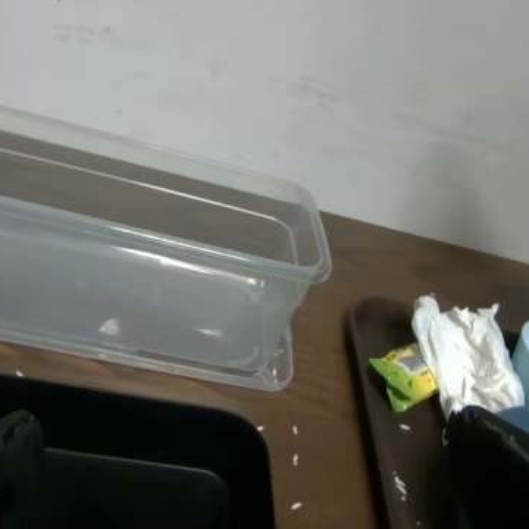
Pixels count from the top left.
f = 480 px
[request] Right or left: which way to slide the gripper toward the white tissue paper at column 460, row 337?
[reply] right
[request] How far does the TCP still need to travel forward to reach the level of the white tissue paper at column 460, row 337, in cm?
[reply] Still 23.5 cm.
